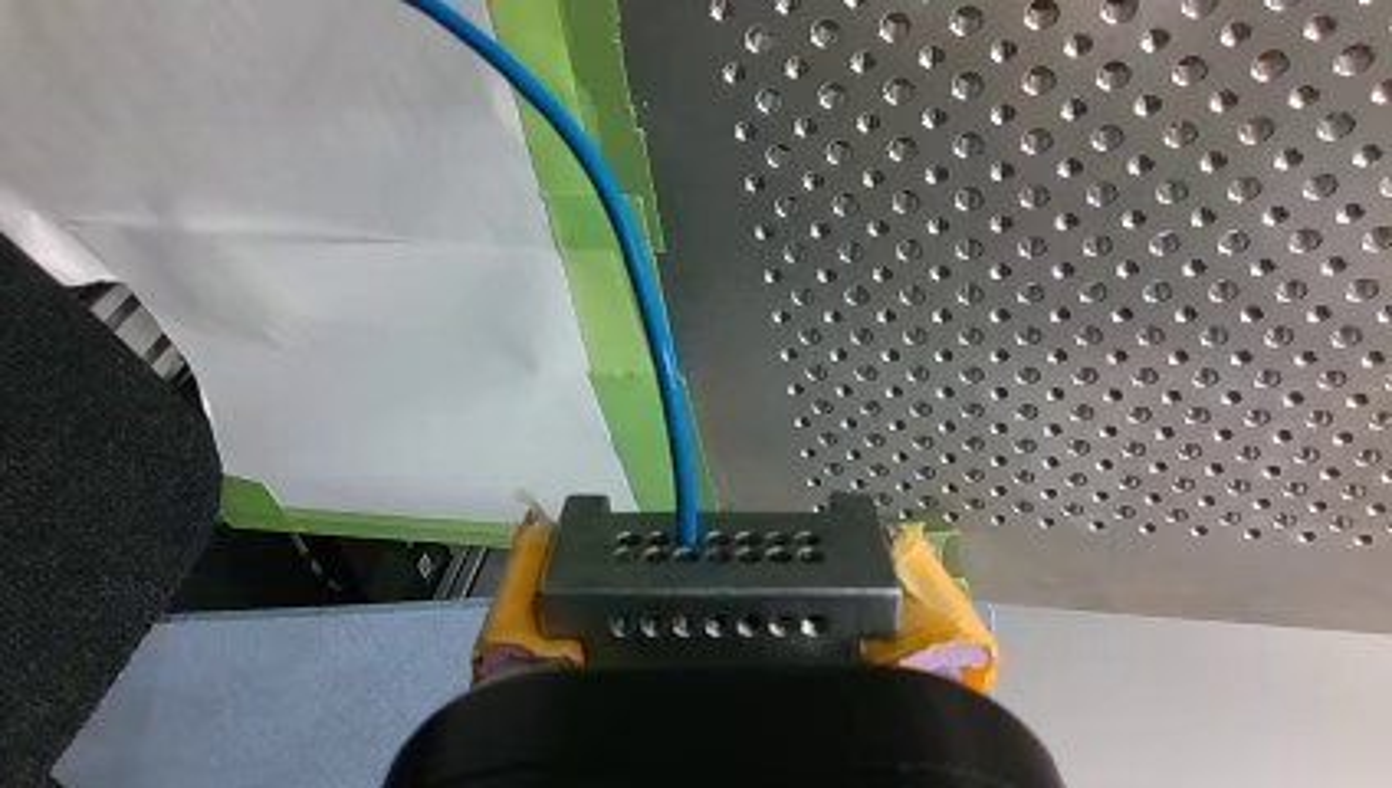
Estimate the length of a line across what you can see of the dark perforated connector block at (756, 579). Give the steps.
Physical size ≈ 4.0 cm
Edge pixels: (543, 579), (894, 579)
Size in the image = 894 − 543 = 351 px
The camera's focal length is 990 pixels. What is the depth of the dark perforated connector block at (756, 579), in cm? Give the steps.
Depth = focal length × physical size ÷ size in the image = 990 × 4.0 ÷ 351 = 11.3 cm
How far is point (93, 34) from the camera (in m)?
0.38
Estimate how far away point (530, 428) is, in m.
0.47
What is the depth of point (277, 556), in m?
0.91
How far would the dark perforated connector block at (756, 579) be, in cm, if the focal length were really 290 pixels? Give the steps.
Depth = focal length × physical size ÷ size in the image = 290 × 4.0 ÷ 351 = 3.3 cm
